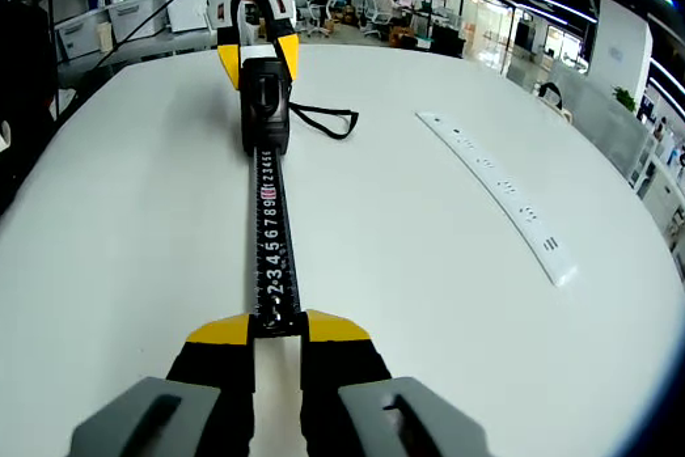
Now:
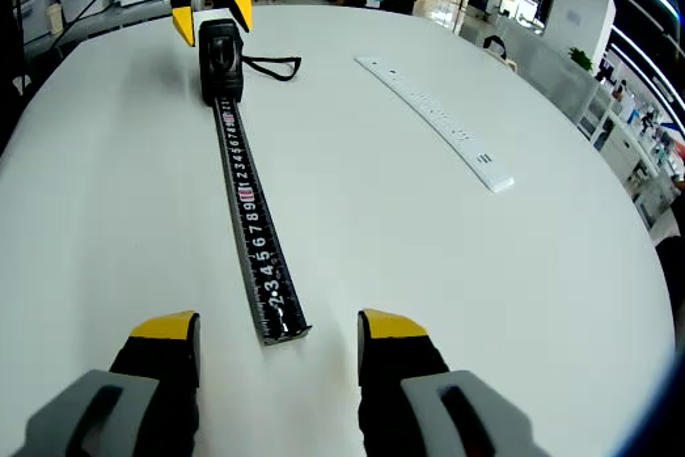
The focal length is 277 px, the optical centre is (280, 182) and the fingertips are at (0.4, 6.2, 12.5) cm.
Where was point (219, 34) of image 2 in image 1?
[263, 72]
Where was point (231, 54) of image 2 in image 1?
[275, 96]
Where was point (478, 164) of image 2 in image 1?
[544, 251]
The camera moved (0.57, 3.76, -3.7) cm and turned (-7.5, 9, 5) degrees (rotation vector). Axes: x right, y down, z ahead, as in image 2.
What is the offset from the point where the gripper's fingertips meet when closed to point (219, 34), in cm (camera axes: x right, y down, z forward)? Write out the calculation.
Match in image 1: (263, 72)
Lens distortion: too large to triangulate
Depth by eye ≈ 24.9 cm
Right of the camera ≈ -6.2 cm
Down from the camera ≈ -15.1 cm
Offset = (right, down, depth) - fingertips = (-6.2, -15.1, 24.9) - (0.4, 6.2, 12.5) = (-6.6, -21.3, 12.4) cm
Would the fingertips close on that exact spot? no
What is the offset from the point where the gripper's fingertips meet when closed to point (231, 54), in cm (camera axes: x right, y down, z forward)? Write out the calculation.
Match in image 1: (275, 96)
Lens distortion: too large to triangulate
Depth by eye ≈ 25.8 cm
Right of the camera ≈ -5.0 cm
Down from the camera ≈ -13.1 cm
Offset = (right, down, depth) - fingertips = (-5.0, -13.1, 25.8) - (0.4, 6.2, 12.5) = (-5.4, -19.3, 13.3) cm
Would the fingertips close on that exact spot? no
